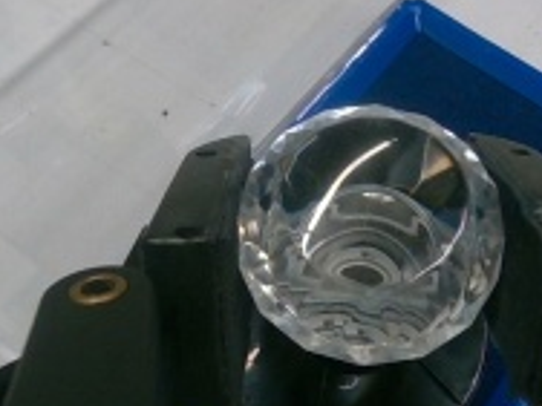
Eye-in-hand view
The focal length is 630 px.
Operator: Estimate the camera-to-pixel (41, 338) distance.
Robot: 70 millimeters
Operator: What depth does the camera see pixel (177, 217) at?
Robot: 86 millimeters
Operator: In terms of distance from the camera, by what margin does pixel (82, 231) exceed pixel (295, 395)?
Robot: 58 millimeters
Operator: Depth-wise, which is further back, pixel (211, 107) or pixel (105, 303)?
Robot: pixel (211, 107)
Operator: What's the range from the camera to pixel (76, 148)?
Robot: 173 millimeters
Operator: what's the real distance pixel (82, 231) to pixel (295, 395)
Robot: 82 millimeters
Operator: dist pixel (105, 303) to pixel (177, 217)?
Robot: 16 millimeters
